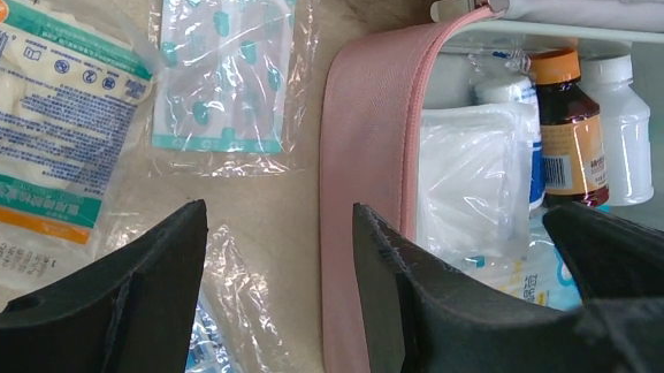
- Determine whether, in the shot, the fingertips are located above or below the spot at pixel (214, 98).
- The fingertips appear below the spot at pixel (214, 98) in the shot.
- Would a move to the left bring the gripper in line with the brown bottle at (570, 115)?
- no
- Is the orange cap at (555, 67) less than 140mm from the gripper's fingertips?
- no
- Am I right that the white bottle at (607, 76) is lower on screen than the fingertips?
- No.
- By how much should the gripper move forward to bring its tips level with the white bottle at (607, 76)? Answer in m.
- About 0.139m.
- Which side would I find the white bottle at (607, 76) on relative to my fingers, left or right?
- Pretty sure it's right.
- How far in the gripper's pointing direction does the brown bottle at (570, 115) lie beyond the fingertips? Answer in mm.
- Still 106mm.
